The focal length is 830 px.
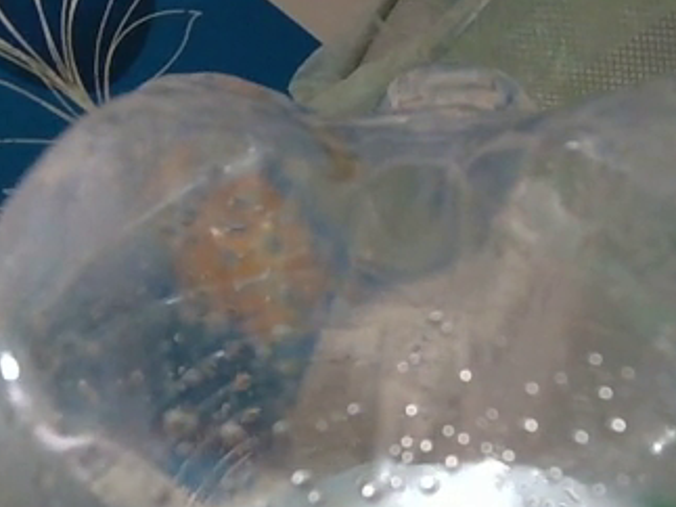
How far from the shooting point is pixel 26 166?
703 millimetres

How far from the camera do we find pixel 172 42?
2.440ft

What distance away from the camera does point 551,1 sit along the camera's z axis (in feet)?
1.102

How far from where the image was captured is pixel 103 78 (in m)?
0.724

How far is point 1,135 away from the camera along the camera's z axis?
0.699m

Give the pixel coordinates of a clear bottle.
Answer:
(432, 468)

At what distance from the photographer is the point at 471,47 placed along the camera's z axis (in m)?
0.348

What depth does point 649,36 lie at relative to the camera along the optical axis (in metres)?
0.354

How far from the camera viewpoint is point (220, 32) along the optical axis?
0.758 m
